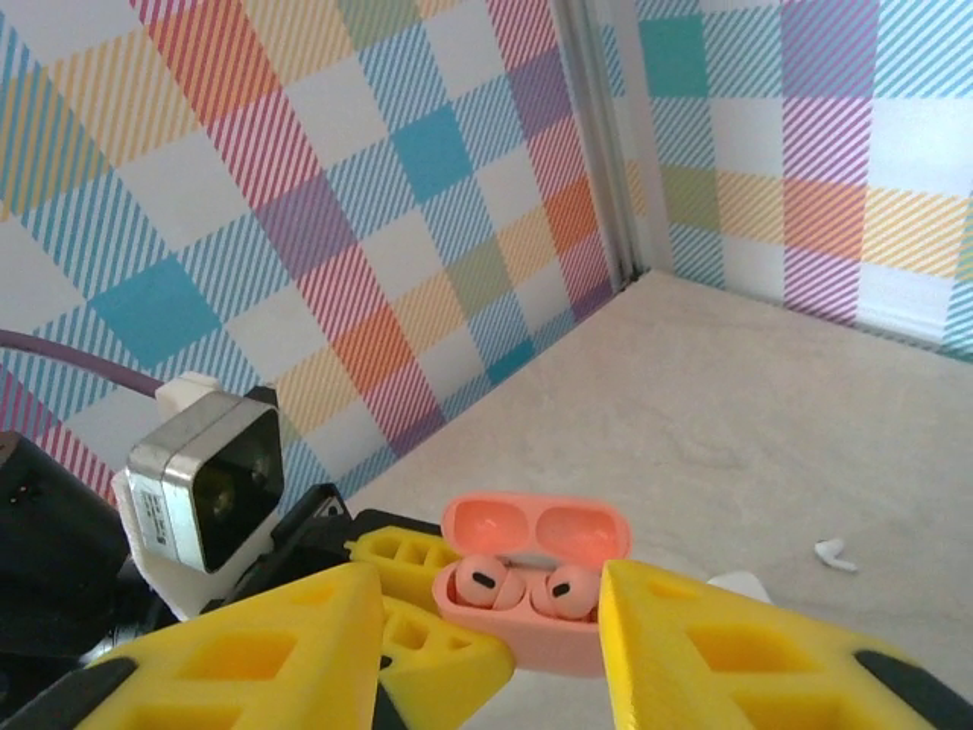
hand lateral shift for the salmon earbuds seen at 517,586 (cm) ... right: 1
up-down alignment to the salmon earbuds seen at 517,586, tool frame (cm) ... down: 7
